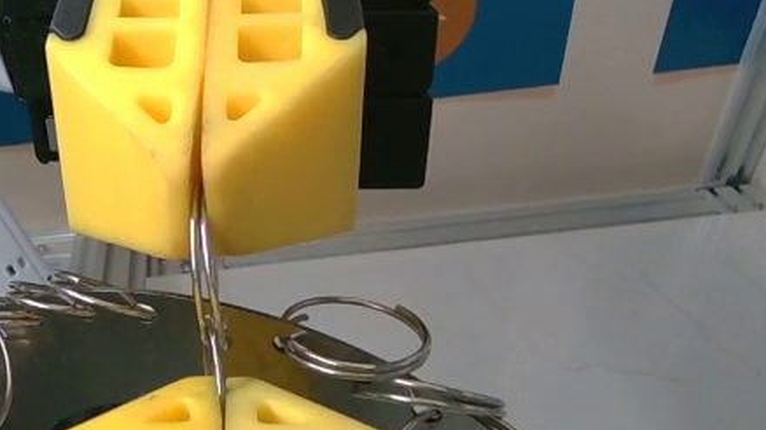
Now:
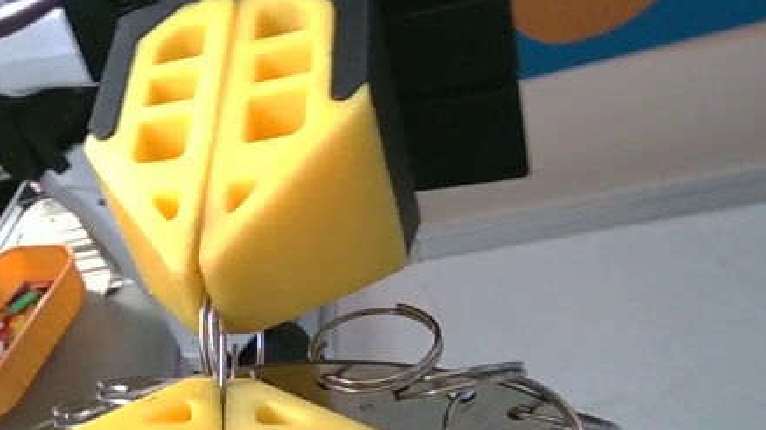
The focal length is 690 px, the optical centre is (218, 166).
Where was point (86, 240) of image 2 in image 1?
out of view
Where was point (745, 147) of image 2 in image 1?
[497, 190]
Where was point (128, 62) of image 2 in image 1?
moved
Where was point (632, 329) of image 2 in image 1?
[405, 339]
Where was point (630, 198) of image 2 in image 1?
[408, 224]
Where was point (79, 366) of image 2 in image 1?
out of view
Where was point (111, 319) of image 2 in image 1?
out of view
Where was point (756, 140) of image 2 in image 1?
[505, 185]
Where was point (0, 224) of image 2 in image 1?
out of view
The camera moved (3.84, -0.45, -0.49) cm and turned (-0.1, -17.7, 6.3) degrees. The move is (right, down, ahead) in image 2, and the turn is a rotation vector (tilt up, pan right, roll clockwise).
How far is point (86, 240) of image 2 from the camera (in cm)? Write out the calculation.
Match in image 1: out of view, so can't triangulate
Estimated depth: about 100.9 cm
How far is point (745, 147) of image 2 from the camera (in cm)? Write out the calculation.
Match in image 1: (497, 190)
Lens distortion: too large to triangulate
Estimated depth: about 72.2 cm
